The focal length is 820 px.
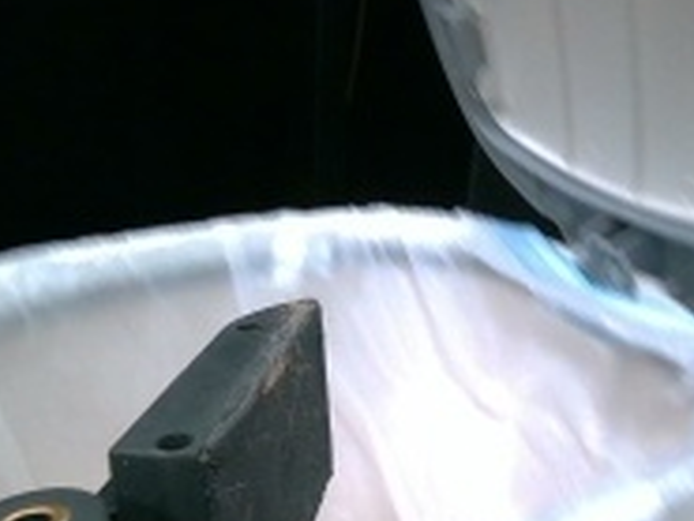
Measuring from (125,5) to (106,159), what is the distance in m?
0.23

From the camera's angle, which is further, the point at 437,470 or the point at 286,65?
the point at 286,65

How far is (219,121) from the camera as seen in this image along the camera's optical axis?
1.46 m

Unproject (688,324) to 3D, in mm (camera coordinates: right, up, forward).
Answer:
(103, -19, 232)

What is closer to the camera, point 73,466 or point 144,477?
point 144,477

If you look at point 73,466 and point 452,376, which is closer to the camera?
point 73,466

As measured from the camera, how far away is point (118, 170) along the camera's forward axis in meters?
1.37

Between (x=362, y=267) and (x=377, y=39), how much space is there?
133.2 centimetres

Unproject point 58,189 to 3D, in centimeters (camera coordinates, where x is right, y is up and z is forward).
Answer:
(-41.3, 10.0, 131.8)

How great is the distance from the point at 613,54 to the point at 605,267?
0.07m

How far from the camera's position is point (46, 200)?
1.31 m

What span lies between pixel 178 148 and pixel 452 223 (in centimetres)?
116.5

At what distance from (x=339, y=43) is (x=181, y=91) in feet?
0.97

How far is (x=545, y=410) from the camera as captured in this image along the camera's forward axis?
284 mm

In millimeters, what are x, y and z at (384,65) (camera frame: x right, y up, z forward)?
(78, 364, 1581)

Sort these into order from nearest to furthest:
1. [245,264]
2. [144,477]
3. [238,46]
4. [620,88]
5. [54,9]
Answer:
1. [144,477]
2. [620,88]
3. [245,264]
4. [54,9]
5. [238,46]

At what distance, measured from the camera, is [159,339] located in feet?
0.94

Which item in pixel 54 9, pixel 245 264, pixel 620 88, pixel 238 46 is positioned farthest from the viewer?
pixel 238 46

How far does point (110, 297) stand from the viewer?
10.92 inches

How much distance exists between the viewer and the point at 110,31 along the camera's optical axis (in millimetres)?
1308

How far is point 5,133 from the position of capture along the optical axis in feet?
4.11

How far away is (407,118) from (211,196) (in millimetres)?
393

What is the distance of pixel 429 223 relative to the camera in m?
0.31
